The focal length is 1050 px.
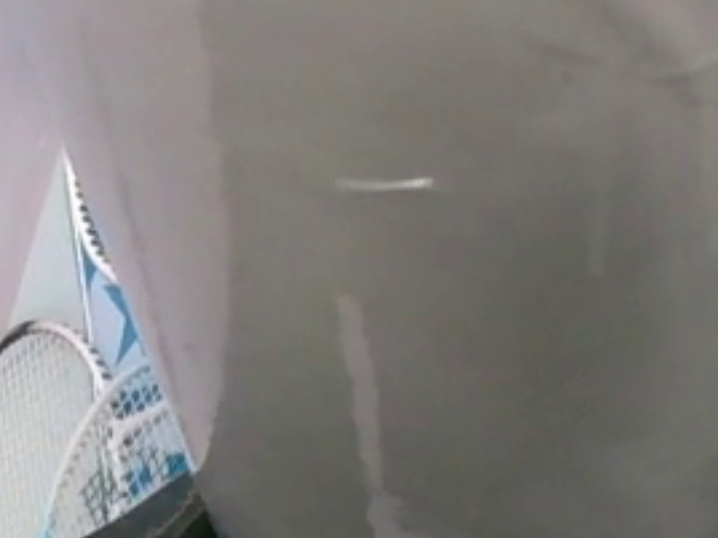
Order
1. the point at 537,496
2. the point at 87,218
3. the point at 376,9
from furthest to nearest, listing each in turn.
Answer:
1. the point at 87,218
2. the point at 537,496
3. the point at 376,9

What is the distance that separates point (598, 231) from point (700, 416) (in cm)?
2.5

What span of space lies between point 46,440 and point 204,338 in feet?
2.013

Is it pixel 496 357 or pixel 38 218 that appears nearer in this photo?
pixel 496 357

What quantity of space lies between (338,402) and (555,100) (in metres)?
0.033

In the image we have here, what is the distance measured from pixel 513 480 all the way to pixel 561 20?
0.042 m

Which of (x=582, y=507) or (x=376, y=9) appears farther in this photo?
(x=582, y=507)

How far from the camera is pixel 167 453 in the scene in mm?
571

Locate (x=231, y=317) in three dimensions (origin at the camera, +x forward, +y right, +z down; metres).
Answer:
(0.088, -0.010, 0.004)

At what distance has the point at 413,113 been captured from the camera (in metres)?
0.072

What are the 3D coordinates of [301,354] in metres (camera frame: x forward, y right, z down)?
(0.087, -0.004, 0.007)

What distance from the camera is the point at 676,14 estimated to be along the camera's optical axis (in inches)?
2.68

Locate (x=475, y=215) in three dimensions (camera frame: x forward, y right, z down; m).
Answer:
(0.076, 0.009, -0.004)

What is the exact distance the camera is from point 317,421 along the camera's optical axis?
91 mm

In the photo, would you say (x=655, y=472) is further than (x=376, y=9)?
Yes

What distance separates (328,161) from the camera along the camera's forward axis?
0.246 feet

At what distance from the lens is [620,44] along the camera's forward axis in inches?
2.71

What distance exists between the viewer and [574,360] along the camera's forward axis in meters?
0.084

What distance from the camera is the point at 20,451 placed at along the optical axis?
27.32 inches

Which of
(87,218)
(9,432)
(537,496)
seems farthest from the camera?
(9,432)

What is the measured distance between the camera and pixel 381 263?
7.9 centimetres
